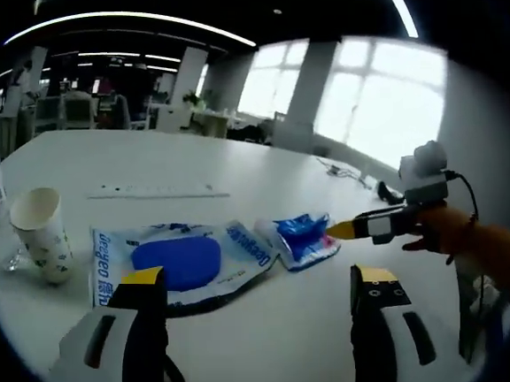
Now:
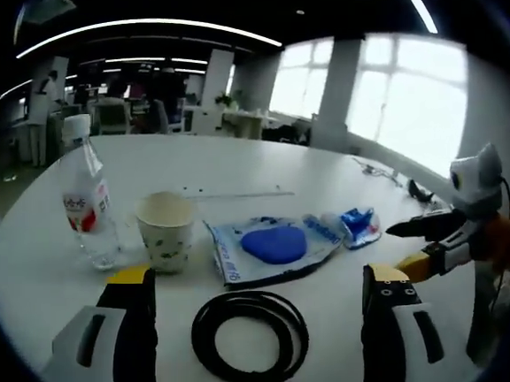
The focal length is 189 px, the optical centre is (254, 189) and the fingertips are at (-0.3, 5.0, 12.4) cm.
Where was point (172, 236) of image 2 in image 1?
[34, 241]
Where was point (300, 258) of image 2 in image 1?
[205, 285]
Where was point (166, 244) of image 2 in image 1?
[32, 250]
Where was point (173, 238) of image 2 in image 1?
[35, 243]
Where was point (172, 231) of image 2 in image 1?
[32, 234]
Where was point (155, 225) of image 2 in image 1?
[16, 224]
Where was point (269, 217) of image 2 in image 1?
[182, 223]
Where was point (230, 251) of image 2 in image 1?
[113, 267]
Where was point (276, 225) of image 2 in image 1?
[187, 234]
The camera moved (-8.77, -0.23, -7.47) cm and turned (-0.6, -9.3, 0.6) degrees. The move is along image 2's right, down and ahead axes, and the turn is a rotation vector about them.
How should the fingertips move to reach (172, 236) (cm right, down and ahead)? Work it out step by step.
Same point in image 1: (34, 241)
Lens distortion: too large to triangulate
Estimated depth ≈ 16.5 cm
Right of the camera ≈ -7.9 cm
Down from the camera ≈ 4.5 cm
From the fingertips = (right, down, depth) − fingertips = (-7.9, 4.5, 16.5) − (-0.3, 5.0, 12.4) = (-7.6, -0.5, 4.1) cm
Would the fingertips close on that exact spot? no
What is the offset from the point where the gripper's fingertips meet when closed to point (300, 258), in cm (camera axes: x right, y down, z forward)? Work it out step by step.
Same point in image 1: (205, 285)
Lens distortion: too large to triangulate
Estimated depth ≈ 25.6 cm
Right of the camera ≈ 6.8 cm
Down from the camera ≈ 10.0 cm
From the fingertips = (right, down, depth) − fingertips = (6.8, 10.0, 25.6) − (-0.3, 5.0, 12.4) = (7.1, 5.0, 13.2) cm
Would the fingertips close on that exact spot? no
